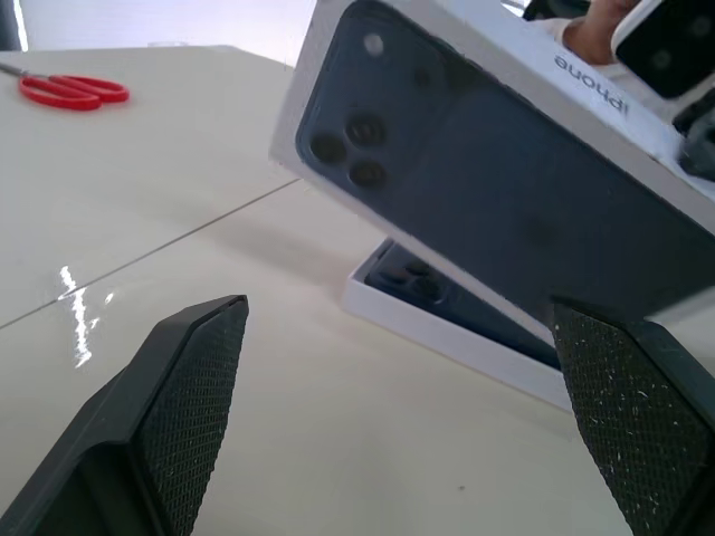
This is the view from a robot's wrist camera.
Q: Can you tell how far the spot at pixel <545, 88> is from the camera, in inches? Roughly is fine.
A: ~5 in.
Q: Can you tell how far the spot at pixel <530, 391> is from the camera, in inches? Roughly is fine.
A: ~9 in.
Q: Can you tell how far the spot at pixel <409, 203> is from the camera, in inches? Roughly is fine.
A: ~6 in.
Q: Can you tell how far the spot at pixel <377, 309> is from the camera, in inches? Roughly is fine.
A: ~10 in.
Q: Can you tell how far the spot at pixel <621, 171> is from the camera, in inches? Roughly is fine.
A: ~5 in.
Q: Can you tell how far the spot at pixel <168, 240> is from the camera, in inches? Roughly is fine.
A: ~11 in.
